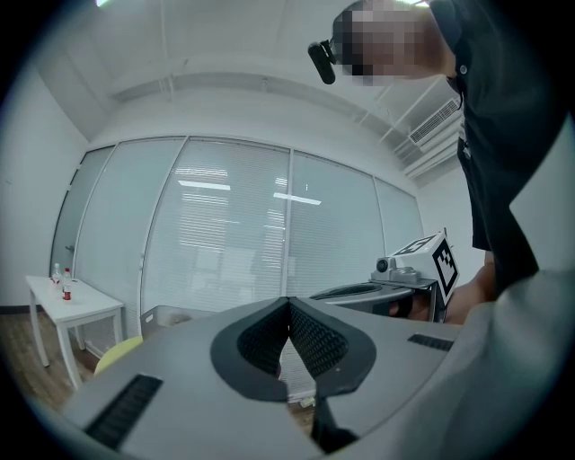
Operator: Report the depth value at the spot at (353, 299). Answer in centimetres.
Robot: 10.7 centimetres.
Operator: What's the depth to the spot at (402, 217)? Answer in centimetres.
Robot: Maybe 150.6 centimetres.
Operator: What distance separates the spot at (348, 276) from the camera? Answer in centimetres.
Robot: The camera is 109.0 centimetres from the spot at (348, 276).
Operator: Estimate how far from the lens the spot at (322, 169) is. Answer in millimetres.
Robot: Around 1316 millimetres.
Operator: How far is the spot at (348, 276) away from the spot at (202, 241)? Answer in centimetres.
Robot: approx 119.7 centimetres
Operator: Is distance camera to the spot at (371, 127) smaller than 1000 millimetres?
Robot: No.
